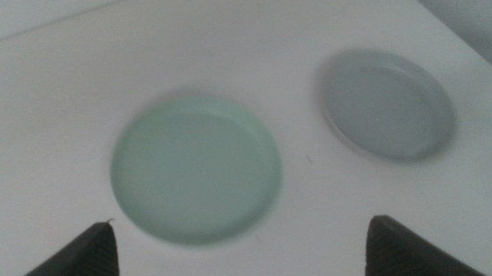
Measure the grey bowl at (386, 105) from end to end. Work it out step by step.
Physical size ≈ 19.2 cm
Edges: (322, 73), (452, 137)
Size in pixels = √((452 − 322)² + (137 − 73)²) = 145 px
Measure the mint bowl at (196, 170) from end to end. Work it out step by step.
Physical size ≈ 19.9 cm
Edges: (111, 170), (281, 170)
Size in pixels = 281 − 111 = 170 px
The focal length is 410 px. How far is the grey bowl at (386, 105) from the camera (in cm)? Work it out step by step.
Depth = focal length × physical size / size in pixels = 410 × 19.2 / 145 = 54.3 cm
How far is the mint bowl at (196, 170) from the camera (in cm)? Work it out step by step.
Depth = focal length × physical size / size in pixels = 410 × 19.9 / 170 = 48.0 cm
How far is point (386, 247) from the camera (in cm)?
10.4
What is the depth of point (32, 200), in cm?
43.1
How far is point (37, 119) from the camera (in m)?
0.48
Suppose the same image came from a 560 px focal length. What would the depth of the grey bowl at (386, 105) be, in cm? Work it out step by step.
Depth = focal length × physical size / size in pixels = 560 × 19.2 / 145 = 74.2 cm
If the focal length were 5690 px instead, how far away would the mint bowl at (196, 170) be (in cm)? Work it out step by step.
Depth = focal length × physical size / size in pixels = 5690 × 19.9 / 170 = 666.1 cm
